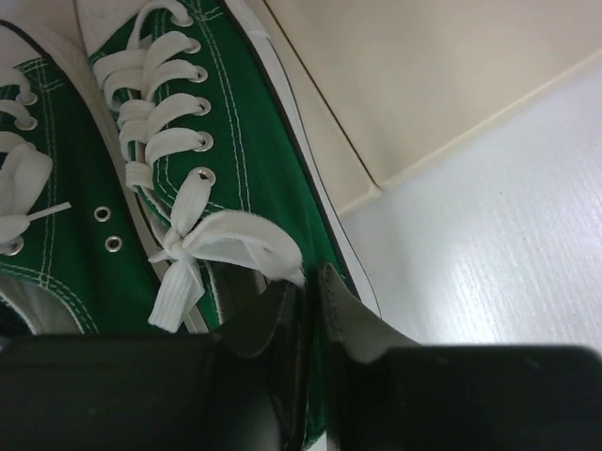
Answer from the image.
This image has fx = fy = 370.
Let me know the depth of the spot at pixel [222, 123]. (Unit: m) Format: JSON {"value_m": 0.155}
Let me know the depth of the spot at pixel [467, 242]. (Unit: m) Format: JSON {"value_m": 0.194}
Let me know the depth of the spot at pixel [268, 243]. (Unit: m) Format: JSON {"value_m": 0.124}
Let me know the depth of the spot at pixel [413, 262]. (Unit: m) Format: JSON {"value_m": 0.203}
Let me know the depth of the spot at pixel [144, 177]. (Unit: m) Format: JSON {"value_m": 0.149}
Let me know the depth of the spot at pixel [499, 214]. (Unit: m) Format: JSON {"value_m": 0.189}
